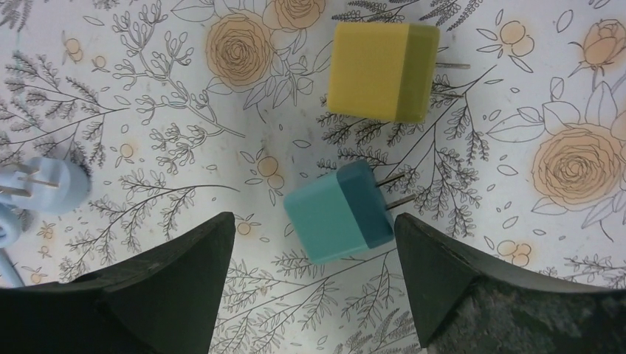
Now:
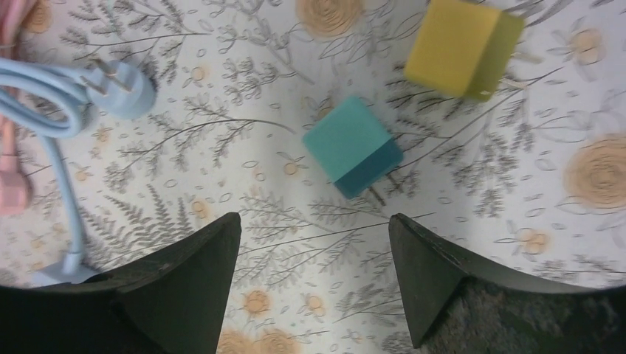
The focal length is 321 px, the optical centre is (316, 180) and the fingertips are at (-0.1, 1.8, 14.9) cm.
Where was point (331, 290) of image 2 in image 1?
[319, 347]
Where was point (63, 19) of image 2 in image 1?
out of view
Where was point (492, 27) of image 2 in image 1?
[405, 43]
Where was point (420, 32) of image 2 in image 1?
[332, 63]
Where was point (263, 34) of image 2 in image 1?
[181, 96]
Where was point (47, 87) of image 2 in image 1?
out of view
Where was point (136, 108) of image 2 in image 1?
[69, 200]
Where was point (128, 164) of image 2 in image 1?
[80, 256]
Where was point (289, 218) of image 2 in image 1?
[256, 280]
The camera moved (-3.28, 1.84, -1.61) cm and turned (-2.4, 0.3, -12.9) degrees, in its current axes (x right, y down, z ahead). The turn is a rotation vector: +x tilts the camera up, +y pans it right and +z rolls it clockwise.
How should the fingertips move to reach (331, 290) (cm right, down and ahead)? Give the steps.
Match in image 1: (319, 347)
Lens distortion: small
Without the rotation = (319, 347) rotated by (2.4, -0.3, 12.9) degrees = (282, 327)
Shift in x = 282 − 331 = -49 px
Pixels from centre = 282 − 316 = -34 px
Depth = (focal length × move right − pixels from centre × move ahead) ÷ shift = (321 × (-3.28) − (-34) × (-1.61)) ÷ (-49) = (-1052.88 − 54.74) ÷ (-49) = -1107.62 ÷ (-49) = 22.6 cm
Right of the camera = (x − centre x) × depth ÷ focal length = (331 − 316) × 22.6 ÷ 321 = 1.1 cm
Down from the camera = (y − centre y) × depth ÷ focal length = (290 − 180) × 22.6 ÷ 321 = 7.7 cm
From the fingertips = (right, down, depth) − fingertips = (1.1, 7.7, 22.6) − (-0.1, 1.8, 14.9) = (1.2, 5.9, 7.7) cm
Would closing now pinch that exact spot? no
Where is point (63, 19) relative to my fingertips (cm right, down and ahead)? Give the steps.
Match in image 1: out of view, so can't triangulate
Estimated depth ≈ 22.9 cm
Right of the camera ≈ -18.3 cm
Down from the camera ≈ -11.7 cm
From the fingertips = (right, down, depth) − fingertips = (-18.3, -11.7, 22.9) − (-0.1, 1.8, 14.9) = (-18.2, -13.5, 8.0) cm
Would closing now pinch that exact spot? no
